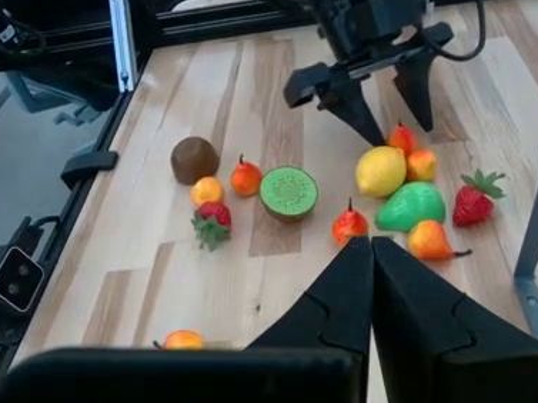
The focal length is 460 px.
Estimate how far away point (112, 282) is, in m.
0.403
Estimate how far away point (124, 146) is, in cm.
54.0
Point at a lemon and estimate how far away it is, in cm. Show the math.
Location: (381, 162)
Endpoints: (381, 146), (381, 196)
Apparent size = 196 - 146 = 50 px
True size ~ 4.5 cm
Distance = focal length * true size / apparent size = 460 * 4.5 / 50 = 41.4 cm
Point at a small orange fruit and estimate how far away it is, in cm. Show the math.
Location: (207, 193)
Endpoints: (190, 194), (223, 187)
Apparent size = sqrt((223 - 190)**2 + (194 - 187)**2) = 34 px
True size ~ 3.2 cm
Distance = focal length * true size / apparent size = 460 * 3.2 / 34 = 43.3 cm
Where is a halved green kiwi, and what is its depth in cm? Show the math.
Location: (287, 186)
Endpoints: (260, 194), (317, 194)
Apparent size = 317 - 260 = 57 px
True size ~ 5.0 cm
Distance = focal length * true size / apparent size = 460 * 5.0 / 57 = 40.4 cm
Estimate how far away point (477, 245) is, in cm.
37.9
